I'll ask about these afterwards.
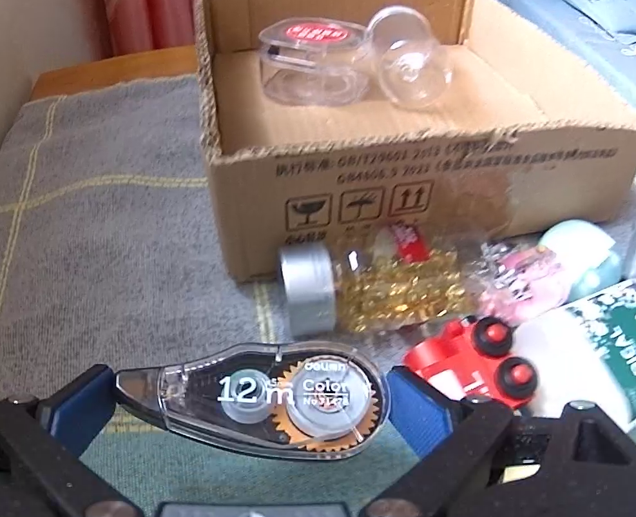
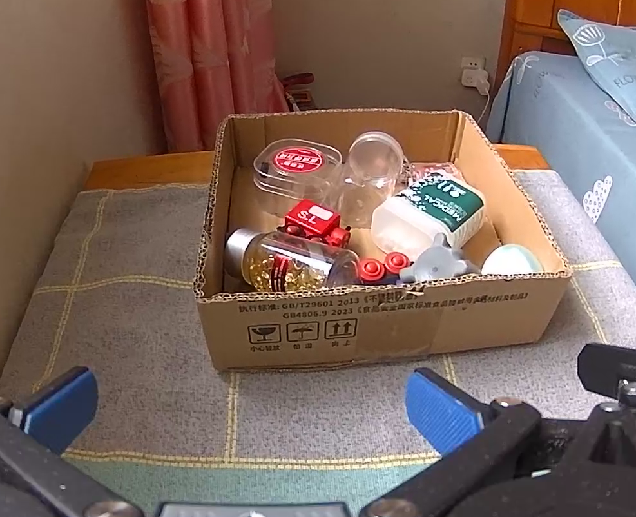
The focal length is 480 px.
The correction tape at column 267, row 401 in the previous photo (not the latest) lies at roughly 12.3 centimeters from the camera.
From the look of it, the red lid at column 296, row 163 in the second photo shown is 42.1 centimeters from the camera.
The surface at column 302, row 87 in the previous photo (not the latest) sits 30.5 centimeters from the camera.
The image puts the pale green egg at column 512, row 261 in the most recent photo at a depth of 33.9 centimeters.
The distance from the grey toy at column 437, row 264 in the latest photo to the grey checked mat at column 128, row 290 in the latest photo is 24.4 centimeters.
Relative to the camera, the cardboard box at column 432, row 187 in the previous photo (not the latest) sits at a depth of 21.4 centimeters.
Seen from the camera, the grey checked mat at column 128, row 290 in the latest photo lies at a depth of 37.5 centimeters.
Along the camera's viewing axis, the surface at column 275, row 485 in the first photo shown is 17.3 centimeters out.
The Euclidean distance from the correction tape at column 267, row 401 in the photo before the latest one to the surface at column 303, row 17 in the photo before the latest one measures 34.7 centimeters.
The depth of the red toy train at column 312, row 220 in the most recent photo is 37.7 centimeters.
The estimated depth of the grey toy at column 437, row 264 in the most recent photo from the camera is 31.3 centimeters.
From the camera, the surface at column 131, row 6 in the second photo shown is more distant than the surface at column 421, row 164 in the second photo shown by 14.2 centimeters.
